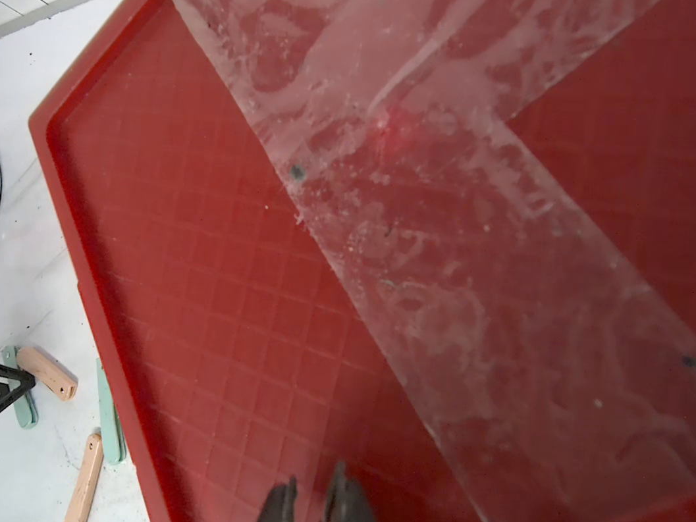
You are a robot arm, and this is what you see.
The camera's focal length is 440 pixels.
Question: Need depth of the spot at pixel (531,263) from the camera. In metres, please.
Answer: 0.088 metres

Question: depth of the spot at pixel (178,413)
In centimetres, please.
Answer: 11.9 centimetres

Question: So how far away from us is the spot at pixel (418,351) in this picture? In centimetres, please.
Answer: 9.3 centimetres

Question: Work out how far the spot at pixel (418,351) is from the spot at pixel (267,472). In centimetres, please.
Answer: 4.6 centimetres

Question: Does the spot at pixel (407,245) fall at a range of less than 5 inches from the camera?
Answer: Yep

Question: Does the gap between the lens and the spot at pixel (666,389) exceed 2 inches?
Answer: Yep

